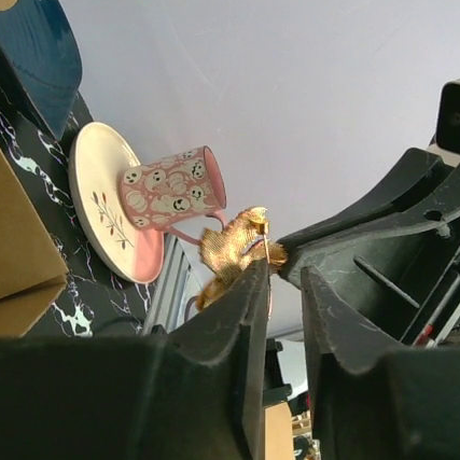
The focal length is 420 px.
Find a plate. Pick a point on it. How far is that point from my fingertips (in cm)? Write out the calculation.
Where the fingertips would meet: pixel (285, 271), depth ≈ 14.9 cm
Plate: pixel (101, 154), depth ≈ 51.1 cm
Forward = object depth - fingertip depth = 51.1 - 14.9 = 36.2 cm
Right of the fingertips ≈ -23.0 cm
Down from the fingertips ≈ -9.6 cm
Straight-line distance = sqrt(forward^2 + right^2 + down^2) = sqrt(36.2^2 + (-23.0)^2 + (-9.6)^2) = 43.9 cm
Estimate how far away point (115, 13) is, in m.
0.55
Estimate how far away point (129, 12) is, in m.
0.55
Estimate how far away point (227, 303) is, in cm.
10.2
